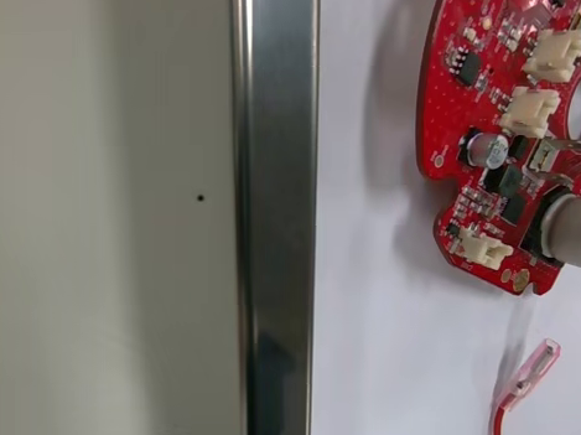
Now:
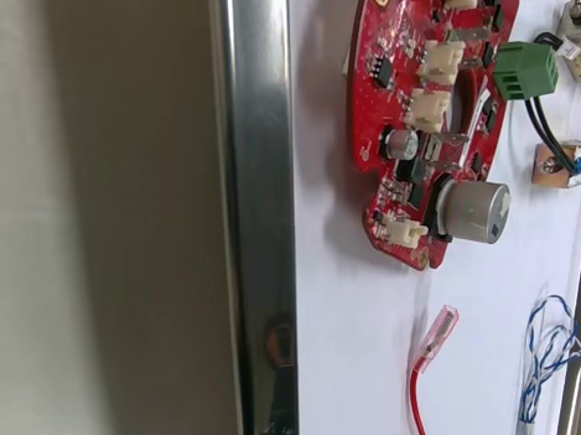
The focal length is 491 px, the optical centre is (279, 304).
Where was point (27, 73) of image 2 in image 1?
out of view
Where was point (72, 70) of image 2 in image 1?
out of view
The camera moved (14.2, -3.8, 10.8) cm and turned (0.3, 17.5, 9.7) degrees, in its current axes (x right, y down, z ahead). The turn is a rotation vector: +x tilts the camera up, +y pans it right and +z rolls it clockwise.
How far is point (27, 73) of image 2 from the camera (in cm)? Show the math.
In image 1: out of view, so can't triangulate
Depth ≈ 9.1 cm
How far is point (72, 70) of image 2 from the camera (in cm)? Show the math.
In image 1: out of view, so can't triangulate
Depth ≈ 9.6 cm
